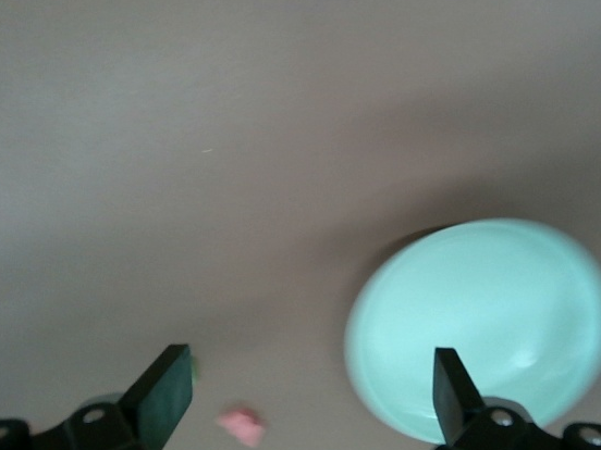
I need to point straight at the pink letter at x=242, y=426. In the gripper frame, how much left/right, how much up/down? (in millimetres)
In the end effector's frame, pointing the fingers straight at the pink letter at x=242, y=426 calls for a shift of 75 millimetres to the left and 154 millimetres down.

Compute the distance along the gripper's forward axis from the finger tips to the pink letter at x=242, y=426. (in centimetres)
18.2 centimetres.

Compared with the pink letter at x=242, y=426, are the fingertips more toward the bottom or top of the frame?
The fingertips are nearer the top of the frame than the pink letter at x=242, y=426.

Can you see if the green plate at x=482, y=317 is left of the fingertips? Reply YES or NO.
NO.

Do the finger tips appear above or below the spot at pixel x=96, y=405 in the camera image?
In the camera image, the finger tips are above the spot at pixel x=96, y=405.

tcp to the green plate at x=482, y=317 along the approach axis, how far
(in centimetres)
Around 16.8 centimetres forward.

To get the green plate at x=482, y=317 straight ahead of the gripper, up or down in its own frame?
For pointing at the green plate at x=482, y=317, the required vertical shift in gripper coordinates is down.

